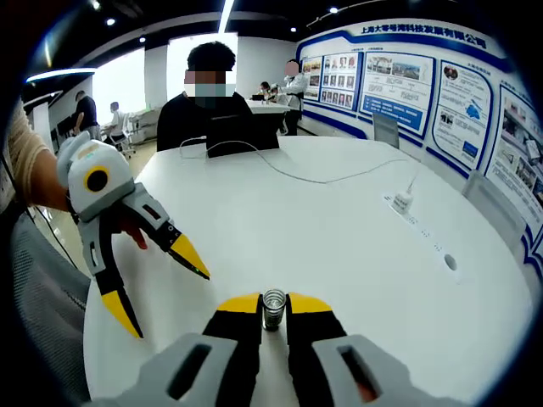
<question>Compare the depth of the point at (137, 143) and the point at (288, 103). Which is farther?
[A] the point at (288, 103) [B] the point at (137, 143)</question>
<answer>[B] the point at (137, 143)</answer>
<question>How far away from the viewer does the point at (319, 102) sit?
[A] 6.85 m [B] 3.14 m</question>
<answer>[B] 3.14 m</answer>
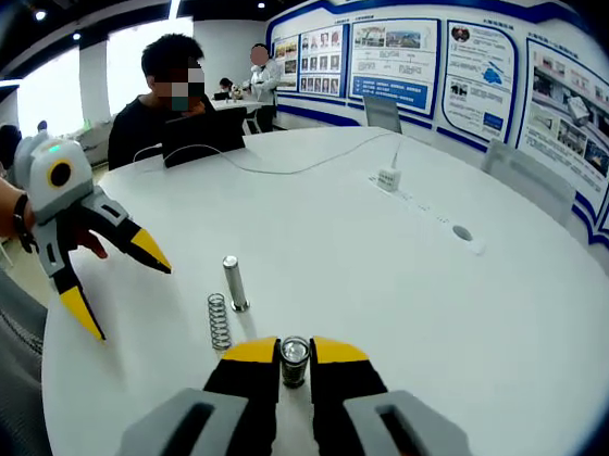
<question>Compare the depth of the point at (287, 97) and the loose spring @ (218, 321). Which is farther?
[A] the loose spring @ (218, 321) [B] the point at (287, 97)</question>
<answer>[B] the point at (287, 97)</answer>
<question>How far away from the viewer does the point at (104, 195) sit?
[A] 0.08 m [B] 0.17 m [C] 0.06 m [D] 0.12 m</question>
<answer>[B] 0.17 m</answer>
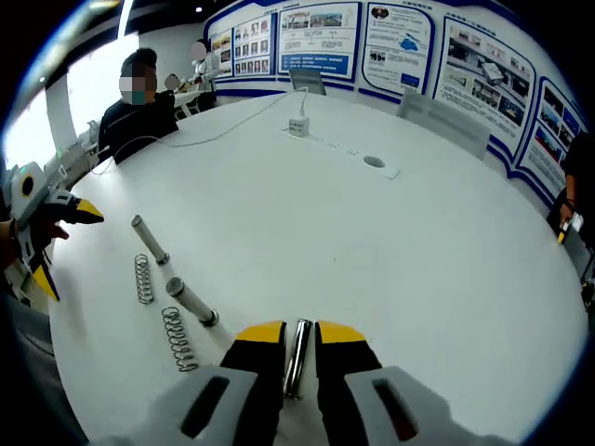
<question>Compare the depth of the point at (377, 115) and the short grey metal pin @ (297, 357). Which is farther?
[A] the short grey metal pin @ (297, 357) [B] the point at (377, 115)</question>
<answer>[B] the point at (377, 115)</answer>
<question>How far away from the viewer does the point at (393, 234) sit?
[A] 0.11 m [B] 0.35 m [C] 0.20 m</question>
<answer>[C] 0.20 m</answer>
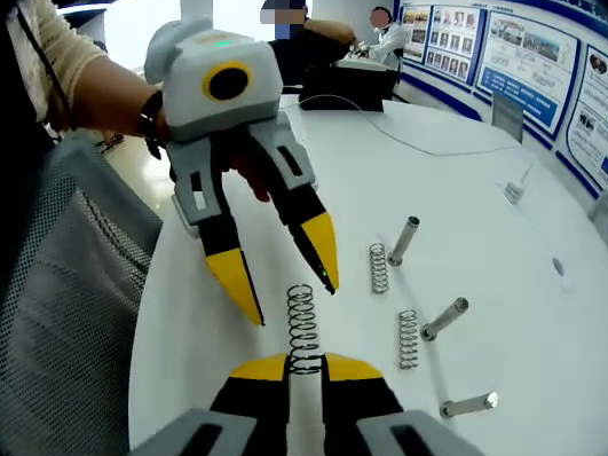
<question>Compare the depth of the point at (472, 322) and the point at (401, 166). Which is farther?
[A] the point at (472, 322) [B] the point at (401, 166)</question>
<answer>[B] the point at (401, 166)</answer>
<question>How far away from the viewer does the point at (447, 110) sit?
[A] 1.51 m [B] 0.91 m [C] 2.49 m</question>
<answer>[C] 2.49 m</answer>
